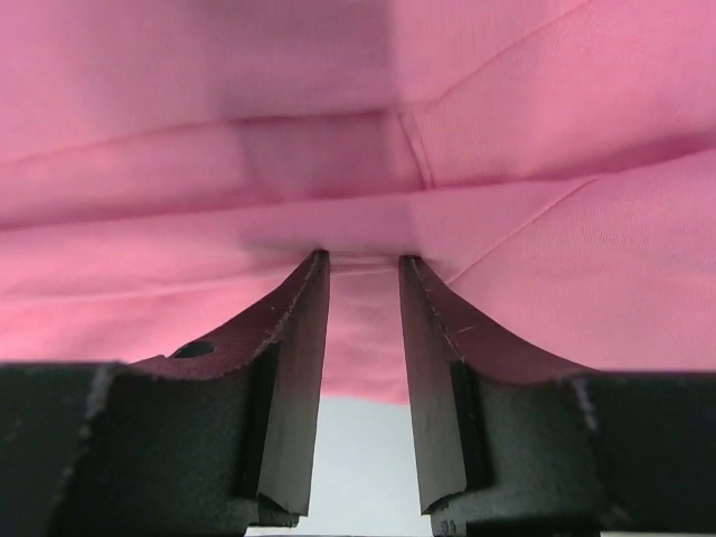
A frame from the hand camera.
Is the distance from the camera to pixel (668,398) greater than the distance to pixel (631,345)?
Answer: no
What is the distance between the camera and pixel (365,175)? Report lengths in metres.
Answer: 0.135
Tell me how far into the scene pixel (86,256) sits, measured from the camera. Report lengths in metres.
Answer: 0.146
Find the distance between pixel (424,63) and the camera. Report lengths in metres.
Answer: 0.117
